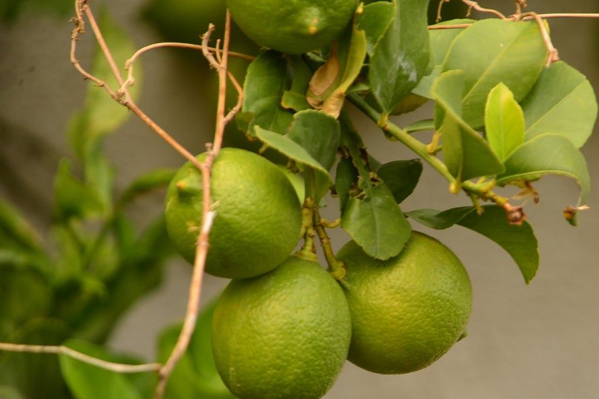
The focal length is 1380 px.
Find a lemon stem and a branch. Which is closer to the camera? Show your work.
Lemon stem: at (327, 248), depth ~ 61.5 cm
Branch: at (201, 247), depth ~ 53.5 cm
Comparison: 53.5 < 61.5
Answer: branch
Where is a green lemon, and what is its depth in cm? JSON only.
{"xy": [281, 337], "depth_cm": 57.6}
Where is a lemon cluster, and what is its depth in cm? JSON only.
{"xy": [302, 298], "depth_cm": 57.8}
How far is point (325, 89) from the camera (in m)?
0.594
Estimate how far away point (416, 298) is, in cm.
59.9
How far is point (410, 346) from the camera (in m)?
0.601
